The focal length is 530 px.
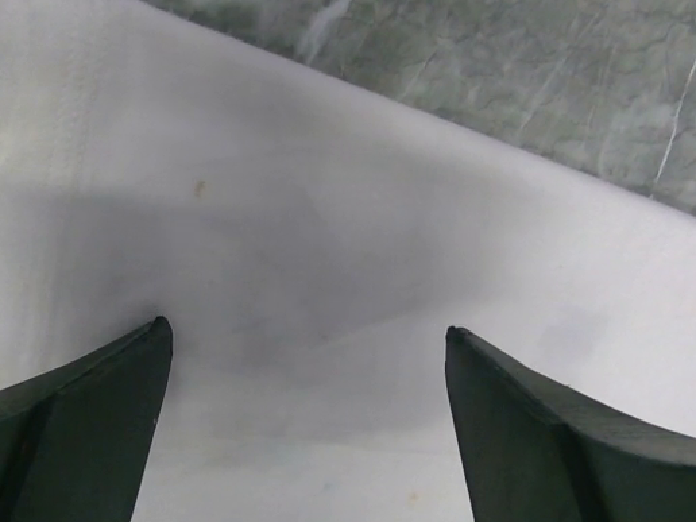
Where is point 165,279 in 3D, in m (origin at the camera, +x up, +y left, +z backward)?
(-0.005, 0.052, -0.149)

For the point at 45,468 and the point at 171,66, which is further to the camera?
the point at 171,66

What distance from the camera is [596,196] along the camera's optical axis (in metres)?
0.191

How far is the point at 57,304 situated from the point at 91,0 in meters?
0.078

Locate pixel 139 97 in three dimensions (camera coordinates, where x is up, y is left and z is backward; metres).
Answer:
(0.041, 0.052, -0.130)

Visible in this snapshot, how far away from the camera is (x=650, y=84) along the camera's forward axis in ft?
0.595

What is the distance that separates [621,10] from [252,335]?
153mm

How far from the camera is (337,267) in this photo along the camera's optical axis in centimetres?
16.6

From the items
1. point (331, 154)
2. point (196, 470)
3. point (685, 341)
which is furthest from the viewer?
point (685, 341)

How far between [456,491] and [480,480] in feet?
0.396

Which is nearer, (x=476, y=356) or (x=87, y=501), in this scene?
(x=87, y=501)

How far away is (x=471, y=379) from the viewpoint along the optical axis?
0.405 ft

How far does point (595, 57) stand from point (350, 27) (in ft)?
0.272

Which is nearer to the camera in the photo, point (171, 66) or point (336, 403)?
point (171, 66)

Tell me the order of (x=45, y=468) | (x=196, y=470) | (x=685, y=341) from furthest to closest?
(x=685, y=341), (x=196, y=470), (x=45, y=468)

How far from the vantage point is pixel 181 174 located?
5.52 inches

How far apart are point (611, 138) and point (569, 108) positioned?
0.073 feet

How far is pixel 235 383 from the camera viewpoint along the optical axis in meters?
0.169

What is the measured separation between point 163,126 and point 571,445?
0.116m

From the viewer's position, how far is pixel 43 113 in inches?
4.89

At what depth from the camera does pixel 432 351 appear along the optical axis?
0.627 feet

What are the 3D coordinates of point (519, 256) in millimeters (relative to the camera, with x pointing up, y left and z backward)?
(1, -61, -189)

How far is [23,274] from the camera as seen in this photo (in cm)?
13.5
